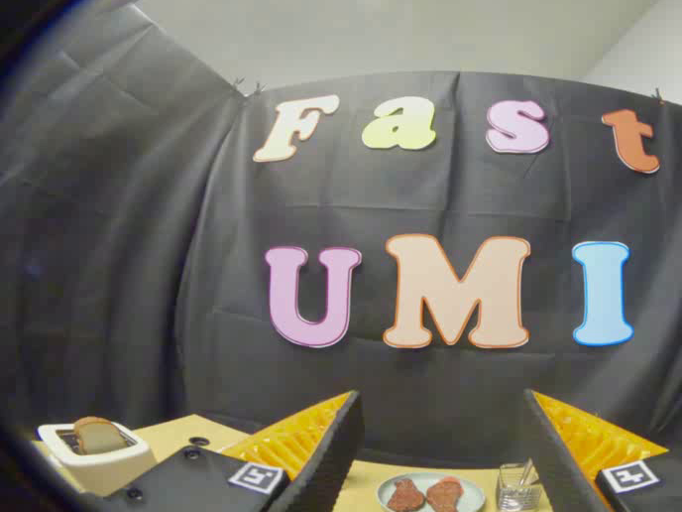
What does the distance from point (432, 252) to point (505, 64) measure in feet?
5.468

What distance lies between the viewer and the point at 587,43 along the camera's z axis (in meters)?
1.160

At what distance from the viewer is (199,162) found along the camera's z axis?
3.651 feet

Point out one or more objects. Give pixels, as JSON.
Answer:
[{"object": "small clear glass container", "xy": [519, 488]}, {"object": "white toaster", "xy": [92, 458]}]

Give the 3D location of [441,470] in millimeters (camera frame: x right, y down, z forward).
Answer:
(177, 556, 557)

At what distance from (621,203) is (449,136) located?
54.9cm

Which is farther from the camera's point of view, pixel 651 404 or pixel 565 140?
pixel 565 140

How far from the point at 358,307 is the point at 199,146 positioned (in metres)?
0.937

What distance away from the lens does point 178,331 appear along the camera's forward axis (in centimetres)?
94.2

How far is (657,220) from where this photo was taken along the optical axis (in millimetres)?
579

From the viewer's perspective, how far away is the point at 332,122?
1.025 metres

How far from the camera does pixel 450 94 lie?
902 millimetres

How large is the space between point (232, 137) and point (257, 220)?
1.561 ft

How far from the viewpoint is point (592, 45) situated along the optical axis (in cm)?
115.7

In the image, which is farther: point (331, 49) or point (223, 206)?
point (331, 49)

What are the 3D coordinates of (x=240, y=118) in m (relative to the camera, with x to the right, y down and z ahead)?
(-0.471, -0.637, 1.212)

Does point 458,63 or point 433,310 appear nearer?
point 433,310

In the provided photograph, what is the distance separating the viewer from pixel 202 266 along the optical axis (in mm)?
998
